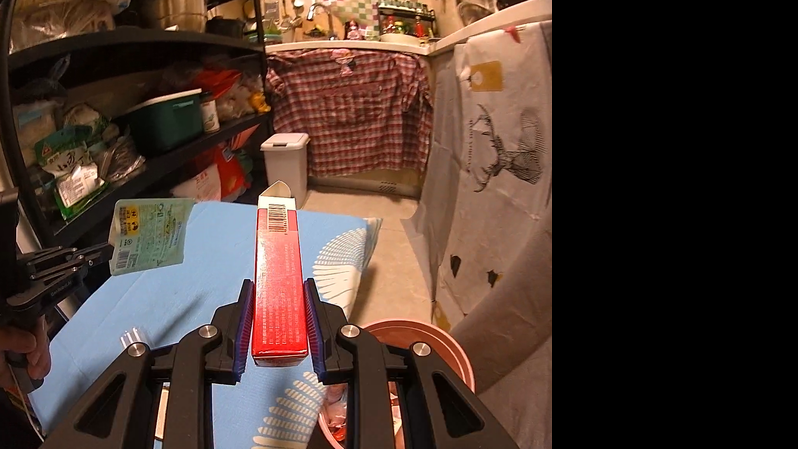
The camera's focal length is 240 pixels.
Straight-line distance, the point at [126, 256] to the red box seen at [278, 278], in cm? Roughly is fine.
22 cm
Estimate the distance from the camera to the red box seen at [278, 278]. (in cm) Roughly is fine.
12 cm
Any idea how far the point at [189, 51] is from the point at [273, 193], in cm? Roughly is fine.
88 cm
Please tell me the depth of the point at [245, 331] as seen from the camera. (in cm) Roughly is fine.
8 cm
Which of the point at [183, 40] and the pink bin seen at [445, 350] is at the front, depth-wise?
The pink bin seen at [445, 350]
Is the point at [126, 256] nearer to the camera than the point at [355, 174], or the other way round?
The point at [126, 256]
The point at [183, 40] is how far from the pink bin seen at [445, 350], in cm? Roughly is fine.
96 cm
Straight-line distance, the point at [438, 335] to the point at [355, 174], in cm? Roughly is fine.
109 cm
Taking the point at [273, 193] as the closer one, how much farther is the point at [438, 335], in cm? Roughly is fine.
13 cm
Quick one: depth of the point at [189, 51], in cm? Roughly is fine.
68 cm
